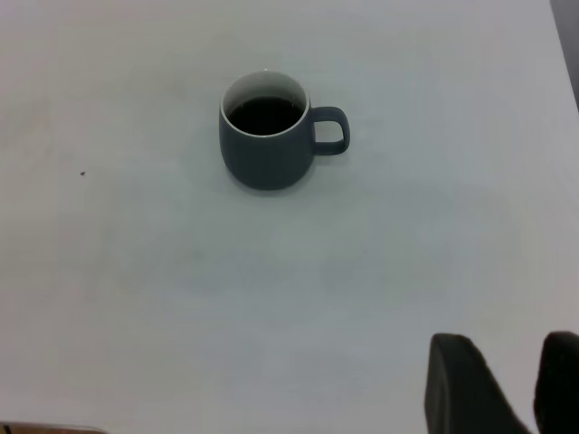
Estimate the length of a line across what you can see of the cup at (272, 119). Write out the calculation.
True size: about 11.1 cm
Opposite edges: (245, 76), (305, 171)
Apparent size = sqrt((305 - 245)^2 + (171 - 76)^2) = 112 px
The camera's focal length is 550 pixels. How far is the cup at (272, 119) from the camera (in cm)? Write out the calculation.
Depth = focal length * true size / apparent size = 550 * 11.1 / 112 = 54.5 cm
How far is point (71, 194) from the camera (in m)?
0.562
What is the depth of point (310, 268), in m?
0.528
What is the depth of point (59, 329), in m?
0.491
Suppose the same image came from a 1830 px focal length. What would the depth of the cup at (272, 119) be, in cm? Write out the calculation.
Depth = focal length * true size / apparent size = 1830 * 11.1 / 112 = 181.4 cm
